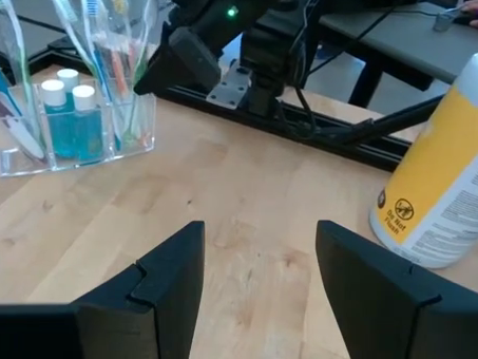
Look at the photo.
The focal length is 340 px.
side-to-side offset of the yellow label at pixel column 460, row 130 from fingertips
Answer in cm. -> 19.5 centimetres right.
How far forward along the approach axis does the yellow label sit relative to the gripper's fingertips? Answer in cm. -> 19.8 centimetres.
